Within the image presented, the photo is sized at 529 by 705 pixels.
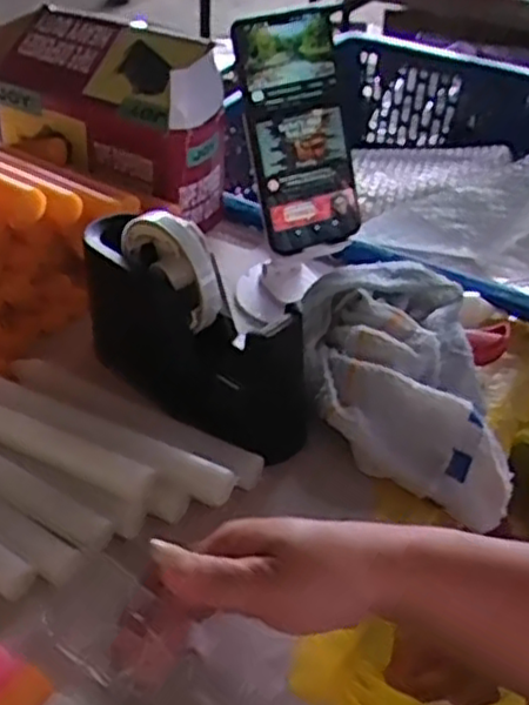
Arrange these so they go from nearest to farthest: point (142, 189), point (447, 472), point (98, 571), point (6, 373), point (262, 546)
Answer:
point (262, 546) → point (98, 571) → point (447, 472) → point (6, 373) → point (142, 189)

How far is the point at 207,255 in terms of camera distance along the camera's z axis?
0.495m

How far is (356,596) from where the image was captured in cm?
34.8

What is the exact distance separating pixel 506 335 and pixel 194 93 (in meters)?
0.308

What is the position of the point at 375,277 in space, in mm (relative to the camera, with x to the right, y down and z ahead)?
(81, -54, 589)

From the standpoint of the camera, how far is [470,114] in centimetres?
101.4

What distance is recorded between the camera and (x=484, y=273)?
80.4 cm

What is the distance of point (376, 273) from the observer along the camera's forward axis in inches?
23.43

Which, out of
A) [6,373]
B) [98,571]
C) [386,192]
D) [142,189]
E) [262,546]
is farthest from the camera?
[386,192]

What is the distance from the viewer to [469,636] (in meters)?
0.369

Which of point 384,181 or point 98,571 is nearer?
point 98,571

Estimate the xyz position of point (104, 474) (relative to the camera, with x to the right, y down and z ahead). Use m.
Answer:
(-0.095, 0.072, 0.465)

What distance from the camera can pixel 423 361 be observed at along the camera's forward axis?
53.5cm

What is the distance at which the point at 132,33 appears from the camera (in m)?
0.706

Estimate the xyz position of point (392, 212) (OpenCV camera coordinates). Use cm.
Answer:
(12.5, -13.8, 79.9)

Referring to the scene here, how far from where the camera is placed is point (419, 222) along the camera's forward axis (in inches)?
30.58

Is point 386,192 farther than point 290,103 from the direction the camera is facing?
Yes

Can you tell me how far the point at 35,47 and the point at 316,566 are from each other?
60.2 cm

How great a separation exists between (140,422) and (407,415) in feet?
0.571

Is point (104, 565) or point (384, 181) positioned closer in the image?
point (104, 565)

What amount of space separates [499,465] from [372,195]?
0.407 meters

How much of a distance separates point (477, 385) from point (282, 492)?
15.7 cm

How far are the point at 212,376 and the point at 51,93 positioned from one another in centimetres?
35.3
